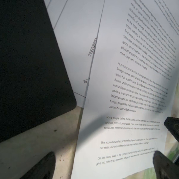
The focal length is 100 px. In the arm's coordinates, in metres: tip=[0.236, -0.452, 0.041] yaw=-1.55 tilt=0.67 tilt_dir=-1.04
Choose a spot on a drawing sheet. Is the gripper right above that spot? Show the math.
Drawing sheet: pixel (75, 46)
Spot straight below the gripper: (89, 141)
Error right in the image ≈ -0.013 m
Error up in the image ≈ 0.094 m
Image right, in the arm's axes = (cos(yaw), sin(yaw)) = (cos(-1.55), sin(-1.55)) = (0.021, -1.000)
Image up, in the arm's axes = (-sin(yaw), cos(yaw)) = (1.000, 0.021)
Move = error right · image right + error up · image up = -0.013 · (0.021, -1.000) + 0.094 · (1.000, 0.021) = (0.094, 0.015) m
New position = tip + move = (0.236, -0.452) + (0.094, 0.015) = (0.330, -0.437) m
Distance to move = √(0.094² + 0.015²) = 0.095 m
Lined up (within 0.02 m)? 0.095 ≥ 0.02, so no
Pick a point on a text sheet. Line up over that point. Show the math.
Text sheet: pixel (126, 93)
Spot straight below the gripper: (89, 141)
Error right in the image ≈ 0.056 m
Error up in the image ≈ 0.049 m
Image right, in the arm's axes = (cos(yaw), sin(yaw)) = (cos(-1.55), sin(-1.55)) = (0.021, -1.000)
Image up, in the arm's axes = (-sin(yaw), cos(yaw)) = (1.000, 0.021)
Move = error right · image right + error up · image up = 0.056 · (0.021, -1.000) + 0.049 · (1.000, 0.021) = (0.050, -0.055) m
New position = tip + move = (0.236, -0.452) + (0.050, -0.055) = (0.286, -0.507) m
Distance to move = √(0.050² + (-0.055)²) = 0.074 m
Lined up already (within 0.02 m)? 0.074 ≥ 0.02, so no
